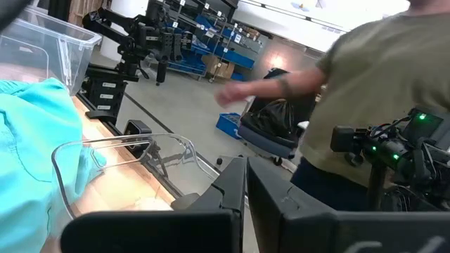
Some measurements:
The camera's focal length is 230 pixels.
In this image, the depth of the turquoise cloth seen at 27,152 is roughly 0.234 metres.
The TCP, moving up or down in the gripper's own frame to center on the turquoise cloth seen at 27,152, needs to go 0.047 metres down.
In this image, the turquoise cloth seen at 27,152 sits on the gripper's left.
